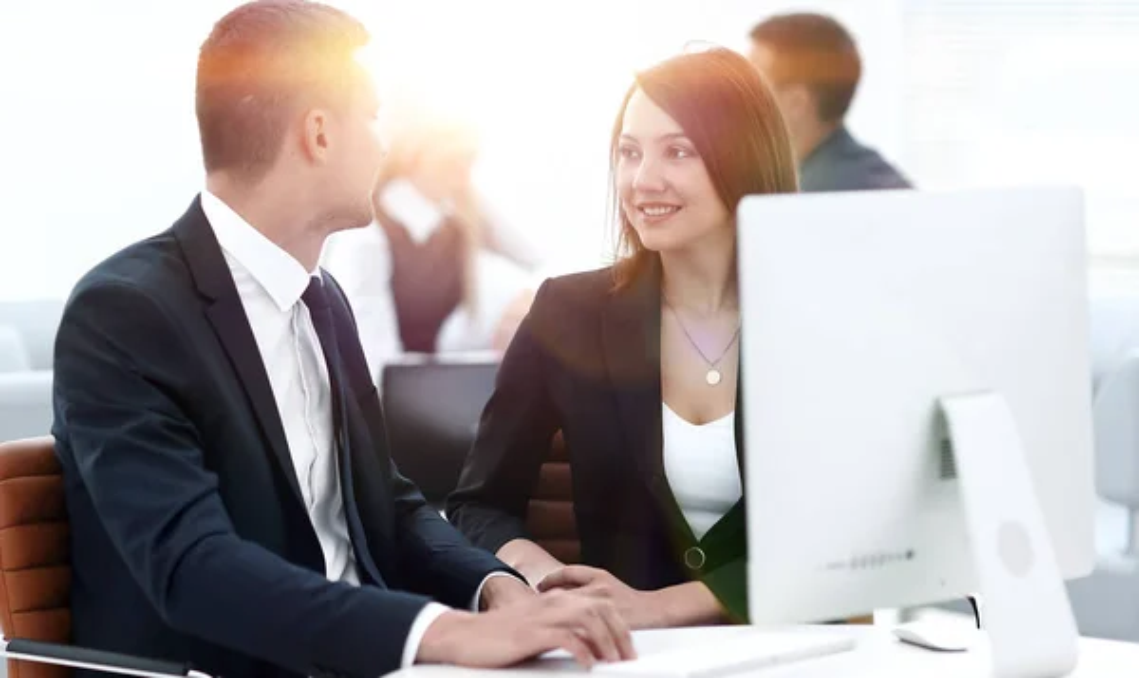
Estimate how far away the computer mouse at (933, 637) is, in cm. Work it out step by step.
Edge pixels: (892, 632), (974, 640)
Actual size ≈ 7.6 cm
Apparent size = sqrt((974 - 892)^2 + (640 - 632)^2) = 82 px
Focal length ≈ 2660 px
Depth = focal length * actual size / apparent size = 2660 * 7.6 / 82 = 246.5 cm
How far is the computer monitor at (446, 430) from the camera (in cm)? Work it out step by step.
Edge pixels: (440, 354), (439, 507)
Actual size ≈ 20.1 cm
Apparent size = sqrt((440 - 439)^2 + (507 - 354)^2) = 153 px
Depth = focal length * actual size / apparent size = 2660 * 20.1 / 153 = 349.5 cm
